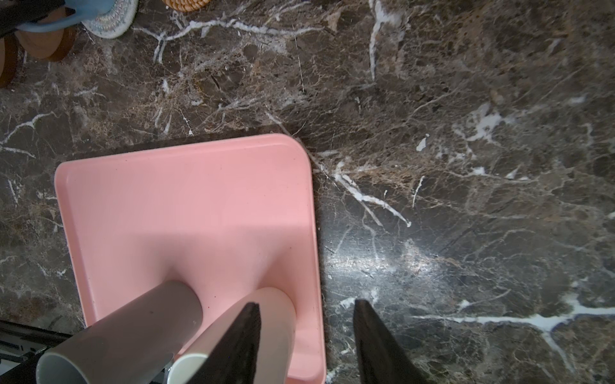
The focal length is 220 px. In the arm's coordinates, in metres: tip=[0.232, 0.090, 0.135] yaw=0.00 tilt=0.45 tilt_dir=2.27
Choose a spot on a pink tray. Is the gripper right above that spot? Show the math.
Pink tray: at (197, 213)
Going straight down, the gripper lands at: (342, 227)
Gap right in the picture ~ -0.173 m
Gap up in the picture ~ 0.004 m
Picture right, in the arm's axes = (cos(yaw), sin(yaw)) = (cos(0.00), sin(0.00)) = (1.000, 0.000)
Picture up, in the arm's axes = (-sin(yaw), cos(yaw)) = (0.000, 1.000)
Move = gap right * picture right + gap up * picture up = -0.173 * (1.000, 0.000) + 0.004 * (0.000, 1.000) = (-0.173, 0.004) m
Goal = tip + move = (0.232, 0.090) + (-0.173, 0.004) = (0.059, 0.094) m
Distance to move = sqrt((-0.173)**2 + 0.004**2) = 0.173 m
Lined up (within 0.02 m)? 0.173 >= 0.02, so no
